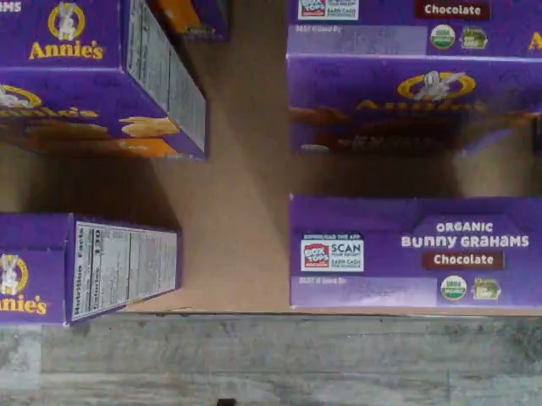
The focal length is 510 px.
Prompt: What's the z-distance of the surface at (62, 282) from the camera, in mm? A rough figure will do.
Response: 207 mm.

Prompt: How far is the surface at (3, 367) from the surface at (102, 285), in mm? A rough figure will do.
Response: 311 mm.

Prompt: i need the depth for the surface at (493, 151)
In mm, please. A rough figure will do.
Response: 402 mm.

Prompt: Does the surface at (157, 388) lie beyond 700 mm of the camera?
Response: No.

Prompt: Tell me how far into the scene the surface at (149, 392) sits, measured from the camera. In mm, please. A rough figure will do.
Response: 470 mm.

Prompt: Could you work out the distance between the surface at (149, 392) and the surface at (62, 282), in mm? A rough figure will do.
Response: 297 mm.

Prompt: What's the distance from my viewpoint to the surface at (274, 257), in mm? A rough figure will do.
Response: 405 mm.

